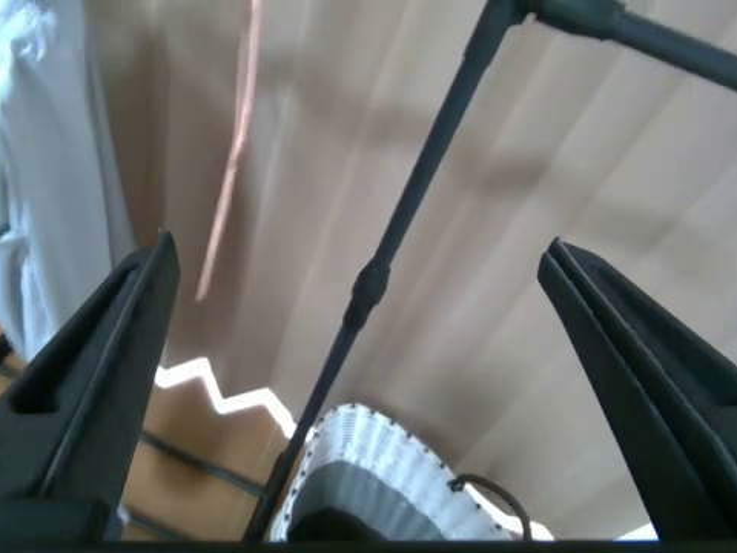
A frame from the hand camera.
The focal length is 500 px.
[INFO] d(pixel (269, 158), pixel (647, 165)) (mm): 484
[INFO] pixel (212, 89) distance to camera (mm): 654
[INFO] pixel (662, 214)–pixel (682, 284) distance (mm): 132
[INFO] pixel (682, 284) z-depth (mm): 745
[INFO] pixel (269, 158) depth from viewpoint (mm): 710
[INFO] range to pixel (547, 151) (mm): 642
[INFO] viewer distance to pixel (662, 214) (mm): 676
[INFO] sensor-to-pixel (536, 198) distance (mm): 688
